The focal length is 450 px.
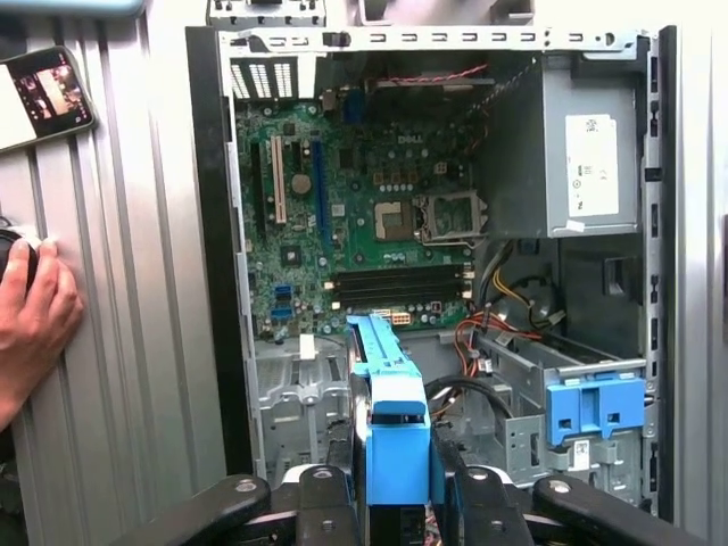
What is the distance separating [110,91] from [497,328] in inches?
18.32

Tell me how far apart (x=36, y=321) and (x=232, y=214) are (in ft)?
0.856

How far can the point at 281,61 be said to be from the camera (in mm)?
361

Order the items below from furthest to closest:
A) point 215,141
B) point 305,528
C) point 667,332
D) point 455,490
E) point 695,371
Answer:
1. point 695,371
2. point 667,332
3. point 215,141
4. point 455,490
5. point 305,528

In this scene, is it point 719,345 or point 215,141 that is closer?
point 215,141

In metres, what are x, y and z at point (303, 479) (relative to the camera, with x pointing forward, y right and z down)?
(0.111, -0.015, 0.050)

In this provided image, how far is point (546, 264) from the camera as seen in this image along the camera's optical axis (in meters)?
0.527

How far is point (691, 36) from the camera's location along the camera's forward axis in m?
0.513

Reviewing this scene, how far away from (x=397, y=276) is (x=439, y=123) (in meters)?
0.172

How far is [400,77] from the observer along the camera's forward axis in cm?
35.1

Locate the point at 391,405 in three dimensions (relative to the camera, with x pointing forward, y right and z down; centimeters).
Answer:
(14.7, 0.9, 4.1)

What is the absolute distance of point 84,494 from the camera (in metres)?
0.480

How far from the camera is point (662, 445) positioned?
0.376 metres

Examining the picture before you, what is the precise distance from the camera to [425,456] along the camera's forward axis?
14.6 centimetres

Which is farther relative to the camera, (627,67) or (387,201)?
(387,201)

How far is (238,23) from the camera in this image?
0.338 metres

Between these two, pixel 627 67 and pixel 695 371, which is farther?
pixel 695 371

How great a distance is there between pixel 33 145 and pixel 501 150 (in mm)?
466

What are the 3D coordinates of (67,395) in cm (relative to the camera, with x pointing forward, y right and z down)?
(47.5, -31.7, 12.4)

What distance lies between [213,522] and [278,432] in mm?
435

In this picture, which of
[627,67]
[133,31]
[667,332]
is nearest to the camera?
[627,67]

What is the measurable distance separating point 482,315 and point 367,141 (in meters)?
0.221

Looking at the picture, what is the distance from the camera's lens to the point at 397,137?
481 mm
